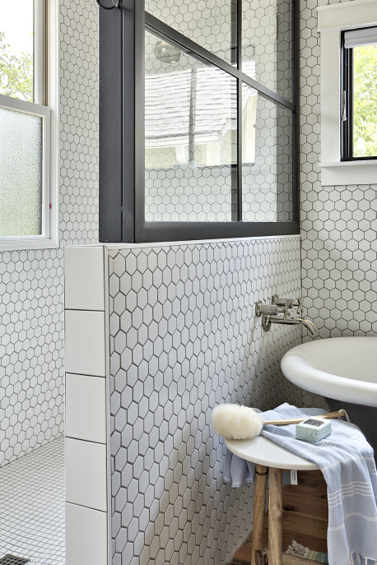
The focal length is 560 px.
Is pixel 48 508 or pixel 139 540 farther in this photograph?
pixel 48 508

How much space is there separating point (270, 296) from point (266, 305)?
0.15 m

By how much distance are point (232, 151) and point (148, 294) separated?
2.95ft

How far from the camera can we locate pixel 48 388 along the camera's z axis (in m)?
3.10

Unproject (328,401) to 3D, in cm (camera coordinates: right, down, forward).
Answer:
(55, 46, 228)

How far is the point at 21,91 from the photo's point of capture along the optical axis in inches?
111

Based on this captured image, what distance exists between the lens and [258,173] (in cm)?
245

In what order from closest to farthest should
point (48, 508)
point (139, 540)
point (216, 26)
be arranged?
1. point (139, 540)
2. point (216, 26)
3. point (48, 508)

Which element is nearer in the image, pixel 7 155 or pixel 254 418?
pixel 254 418

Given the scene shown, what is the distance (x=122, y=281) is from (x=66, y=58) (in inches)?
84.2

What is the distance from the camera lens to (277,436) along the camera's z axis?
1.72 m

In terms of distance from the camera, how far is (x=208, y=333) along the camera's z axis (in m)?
1.89

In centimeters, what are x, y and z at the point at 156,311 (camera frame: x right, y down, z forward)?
(-9, 7, 156)

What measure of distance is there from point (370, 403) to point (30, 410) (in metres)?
1.78

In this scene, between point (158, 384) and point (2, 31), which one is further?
point (2, 31)

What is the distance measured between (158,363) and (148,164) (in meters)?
0.55

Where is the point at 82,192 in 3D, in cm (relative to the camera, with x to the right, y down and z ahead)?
(-62, -53, 328)

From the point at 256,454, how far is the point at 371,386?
0.55 meters

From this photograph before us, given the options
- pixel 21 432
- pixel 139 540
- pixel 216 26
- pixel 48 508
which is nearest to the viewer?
pixel 139 540

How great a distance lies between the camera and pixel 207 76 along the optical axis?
192cm

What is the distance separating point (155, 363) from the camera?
5.12ft

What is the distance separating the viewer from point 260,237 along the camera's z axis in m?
2.39

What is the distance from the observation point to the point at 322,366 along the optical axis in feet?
8.41
